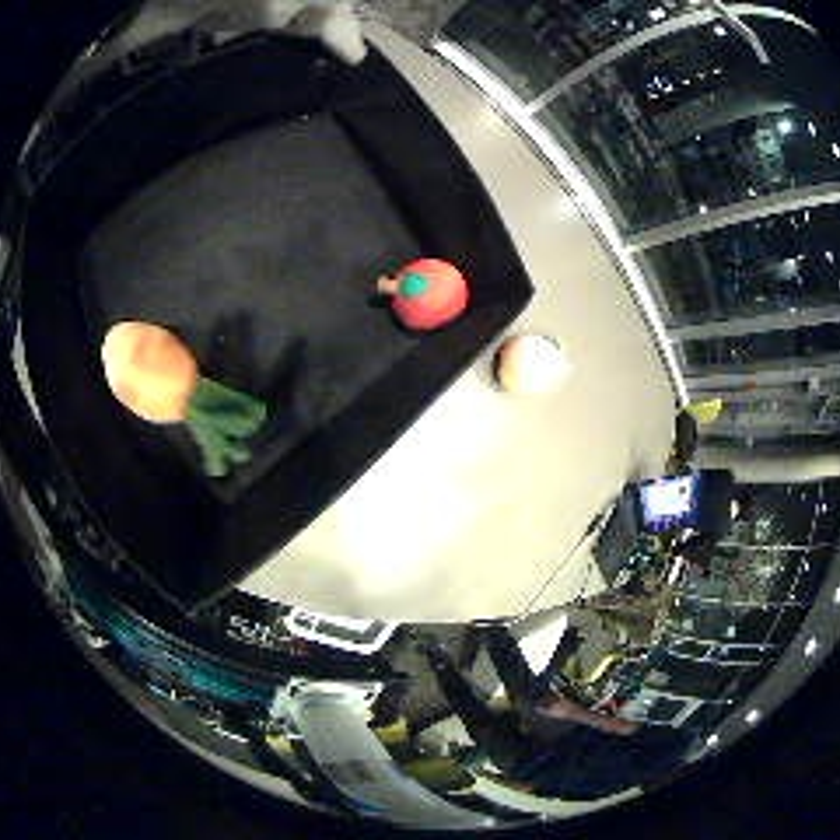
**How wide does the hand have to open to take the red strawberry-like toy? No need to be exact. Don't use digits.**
three inches

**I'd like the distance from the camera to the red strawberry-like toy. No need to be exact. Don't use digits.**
ten inches

